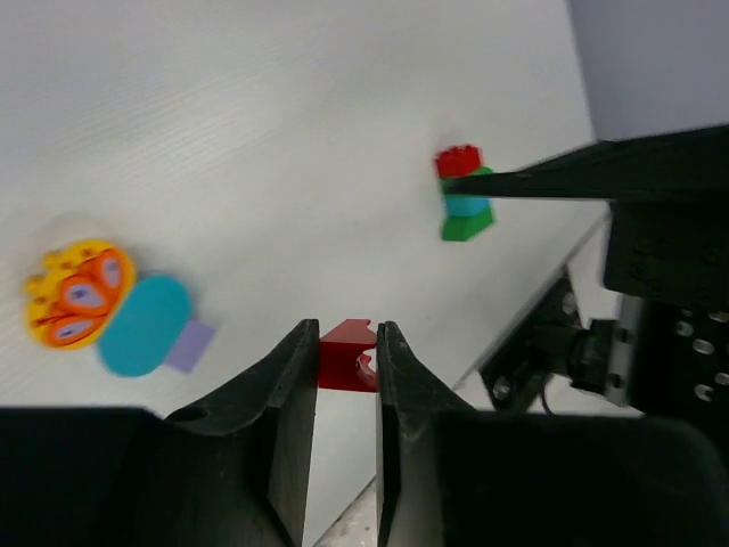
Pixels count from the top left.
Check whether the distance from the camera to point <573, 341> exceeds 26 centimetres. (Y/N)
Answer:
Y.
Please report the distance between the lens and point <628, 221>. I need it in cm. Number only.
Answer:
17.4
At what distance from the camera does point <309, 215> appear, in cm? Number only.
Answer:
34.9
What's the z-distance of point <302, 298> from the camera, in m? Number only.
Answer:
0.354
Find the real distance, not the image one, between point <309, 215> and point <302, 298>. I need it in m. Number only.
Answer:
0.065
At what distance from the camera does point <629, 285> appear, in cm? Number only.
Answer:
17.4
